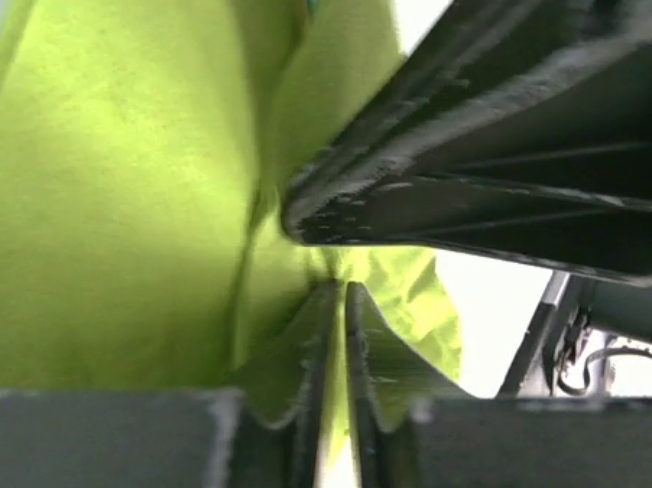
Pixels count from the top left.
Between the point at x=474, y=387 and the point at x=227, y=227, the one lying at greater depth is the point at x=474, y=387.
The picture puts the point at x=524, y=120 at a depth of 9.8 cm.
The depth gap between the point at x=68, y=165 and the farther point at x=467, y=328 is 18.3 cm.
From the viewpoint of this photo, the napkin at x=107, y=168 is 9.2 cm away.
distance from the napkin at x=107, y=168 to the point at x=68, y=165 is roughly 0.7 cm
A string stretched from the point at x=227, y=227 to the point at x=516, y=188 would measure 5.8 cm.
